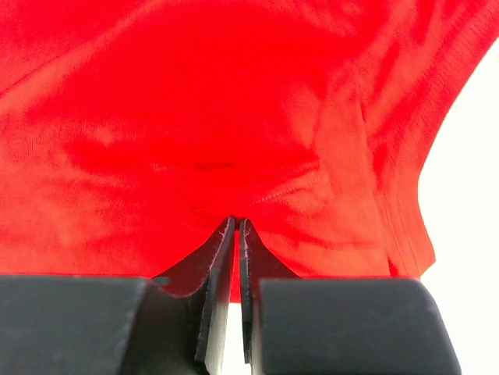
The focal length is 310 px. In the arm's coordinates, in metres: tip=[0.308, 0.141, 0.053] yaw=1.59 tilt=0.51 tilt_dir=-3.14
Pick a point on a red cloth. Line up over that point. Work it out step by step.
Red cloth: pixel (195, 101)
Where the gripper would land: (238, 201)
Offset right in the image ≈ -0.023 m
Offset up in the image ≈ 0.055 m
Image right, in the arm's axes = (cos(yaw), sin(yaw)) = (cos(1.59), sin(1.59)) = (-0.019, 1.000)
Image up, in the arm's axes = (-sin(yaw), cos(yaw)) = (-1.000, -0.019)
Move = offset right * image right + offset up * image up = -0.023 * (-0.019, 1.000) + 0.055 * (-1.000, -0.019) = (-0.055, -0.024) m
Target = tip + move = (0.308, 0.141) + (-0.055, -0.024) = (0.253, 0.117) m
Distance to move = sqrt((-0.055)^2 + (-0.024)^2) = 0.060 m
Lined up to begin with (within 0.02 m)? 0.060 >= 0.02, so no
